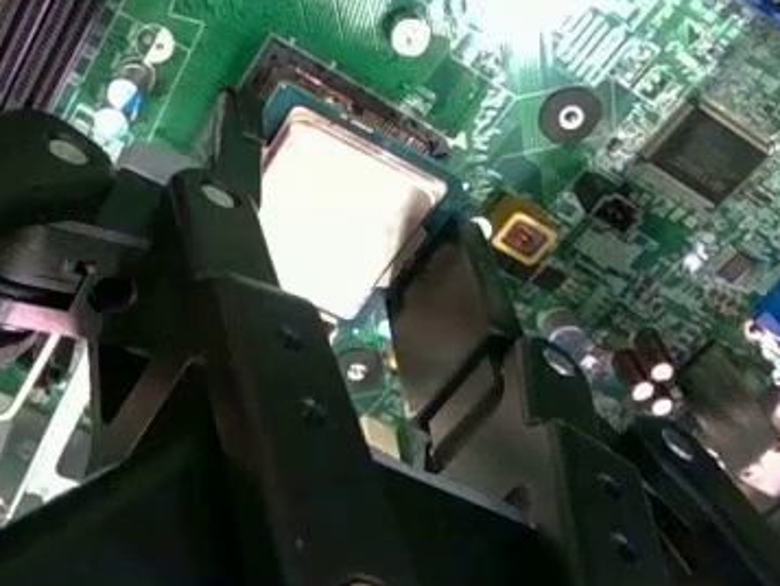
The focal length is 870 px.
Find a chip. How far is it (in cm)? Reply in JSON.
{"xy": [706, 151], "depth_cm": 17.2}
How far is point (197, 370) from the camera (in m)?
0.089
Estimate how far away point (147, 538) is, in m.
0.070
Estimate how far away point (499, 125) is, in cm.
17.1
